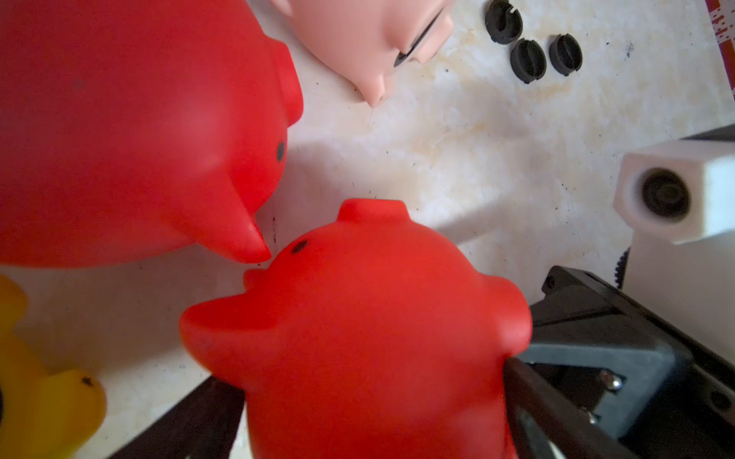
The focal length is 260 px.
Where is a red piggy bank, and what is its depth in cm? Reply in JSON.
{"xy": [366, 340], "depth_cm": 7.3}
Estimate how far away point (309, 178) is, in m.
0.164
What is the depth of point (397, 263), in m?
0.083
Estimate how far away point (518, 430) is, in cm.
8.3
